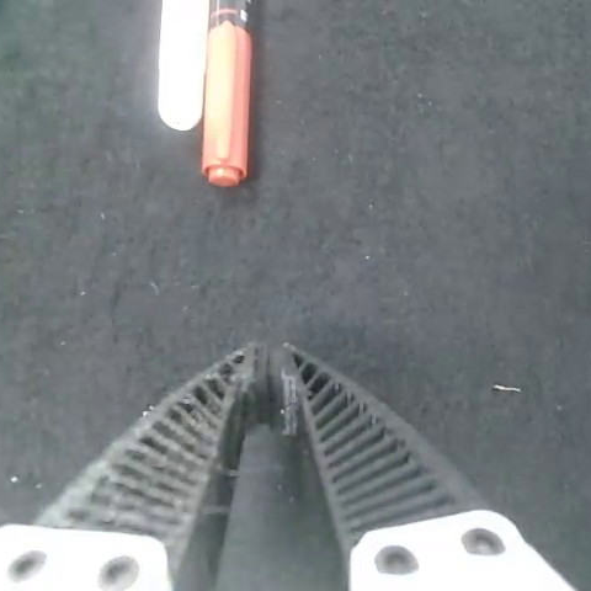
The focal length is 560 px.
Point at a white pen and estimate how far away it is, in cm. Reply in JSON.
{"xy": [181, 73], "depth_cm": 15.2}
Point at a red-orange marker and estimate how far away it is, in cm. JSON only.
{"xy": [225, 106], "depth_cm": 14.7}
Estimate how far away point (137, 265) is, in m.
0.145
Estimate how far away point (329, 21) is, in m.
0.163
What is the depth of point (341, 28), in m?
0.163
